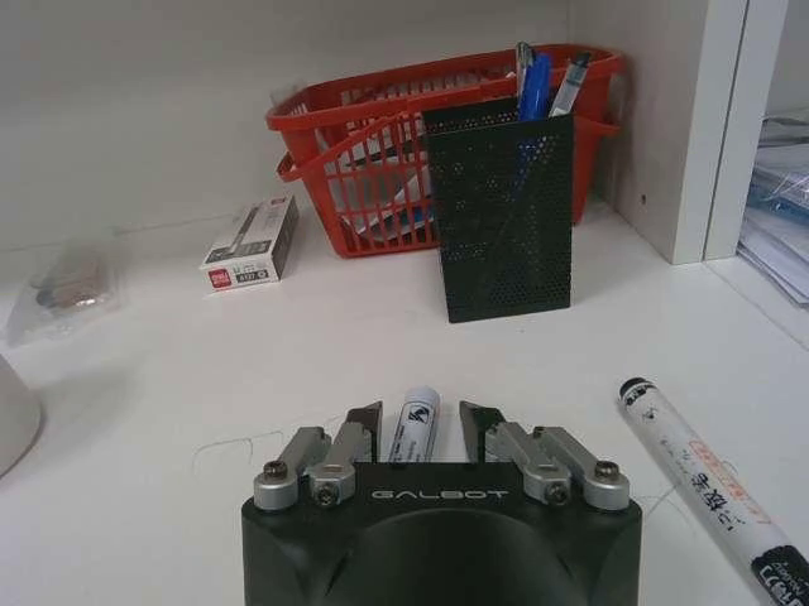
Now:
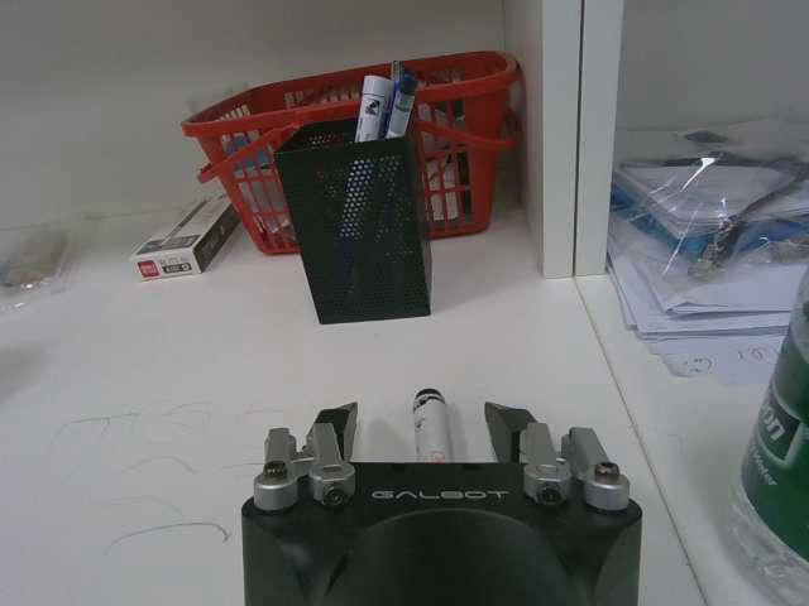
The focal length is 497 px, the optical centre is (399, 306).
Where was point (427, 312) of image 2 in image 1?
[568, 304]
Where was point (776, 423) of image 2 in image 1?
out of view
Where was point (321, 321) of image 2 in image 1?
[452, 320]
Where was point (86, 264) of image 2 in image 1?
[134, 279]
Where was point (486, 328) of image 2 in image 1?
[640, 316]
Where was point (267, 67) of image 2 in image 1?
[320, 66]
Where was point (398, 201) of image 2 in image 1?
[554, 184]
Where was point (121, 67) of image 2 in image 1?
[161, 69]
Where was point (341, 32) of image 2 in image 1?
[401, 28]
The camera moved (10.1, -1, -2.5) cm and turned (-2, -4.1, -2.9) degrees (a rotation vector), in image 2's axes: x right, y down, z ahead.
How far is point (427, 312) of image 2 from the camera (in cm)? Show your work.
Same point in image 1: (568, 304)
Lens distortion: small
Without the rotation = (568, 304) rotated by (2, 4.1, 2.9) degrees = (609, 296)
Disparity in x = 609 − 427 = 182 px
Pixels from centre = 609 − 399 = 210 px
Depth = (focal length × move right − pixels from centre × move ahead) / disparity = (497 × 10.1 − 210 × (-2.5)) / 182 = (5019.7 − (-525)) / 182 = 5544.7 / 182 = 30.5 cm
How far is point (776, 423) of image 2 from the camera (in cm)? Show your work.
Same point in image 1: out of view, so can't triangulate
Depth ≈ 12.9 cm
